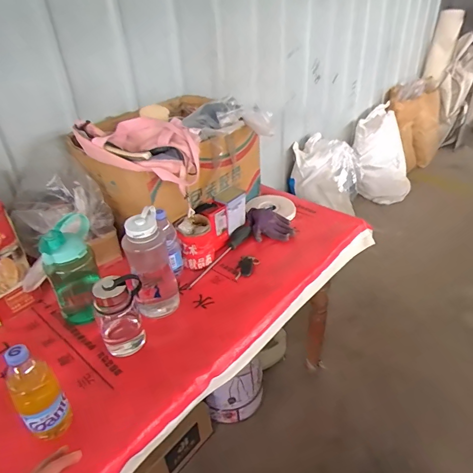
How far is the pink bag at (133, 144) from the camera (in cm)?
95.6
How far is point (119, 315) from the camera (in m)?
0.761
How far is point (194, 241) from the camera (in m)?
0.993
